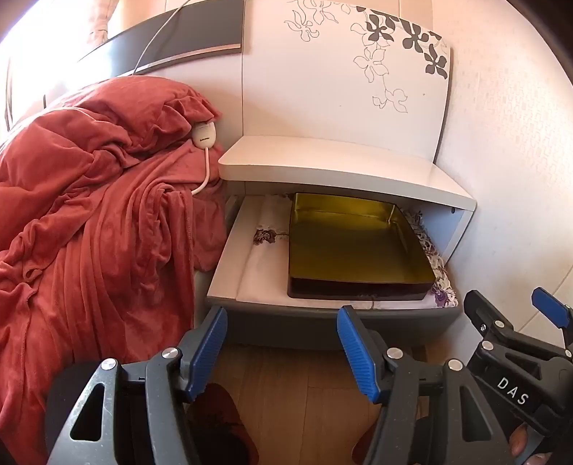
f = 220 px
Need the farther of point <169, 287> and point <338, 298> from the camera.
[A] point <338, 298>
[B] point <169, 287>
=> A
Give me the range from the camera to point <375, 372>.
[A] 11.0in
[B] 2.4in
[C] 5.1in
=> B
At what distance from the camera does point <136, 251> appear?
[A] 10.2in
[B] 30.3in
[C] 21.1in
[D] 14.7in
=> A
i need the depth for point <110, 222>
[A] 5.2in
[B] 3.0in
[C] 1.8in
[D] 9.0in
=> D
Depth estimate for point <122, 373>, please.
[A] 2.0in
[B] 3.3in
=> A
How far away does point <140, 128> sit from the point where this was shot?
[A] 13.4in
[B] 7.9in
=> A
